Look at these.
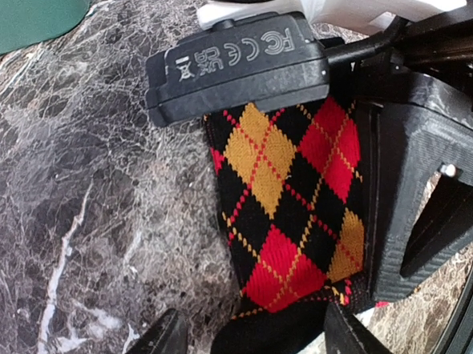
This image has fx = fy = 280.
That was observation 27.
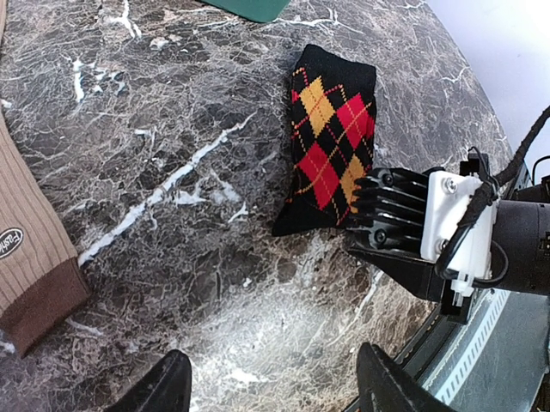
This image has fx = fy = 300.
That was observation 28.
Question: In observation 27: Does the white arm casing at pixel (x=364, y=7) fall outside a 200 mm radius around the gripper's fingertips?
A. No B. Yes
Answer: A

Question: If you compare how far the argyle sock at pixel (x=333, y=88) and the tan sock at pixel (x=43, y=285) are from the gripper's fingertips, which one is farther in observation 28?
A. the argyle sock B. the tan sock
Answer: A

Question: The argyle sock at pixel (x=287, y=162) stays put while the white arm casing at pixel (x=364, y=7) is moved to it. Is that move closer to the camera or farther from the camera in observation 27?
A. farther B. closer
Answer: A

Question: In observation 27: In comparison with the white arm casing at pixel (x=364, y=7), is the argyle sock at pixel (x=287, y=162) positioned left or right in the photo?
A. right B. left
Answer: B

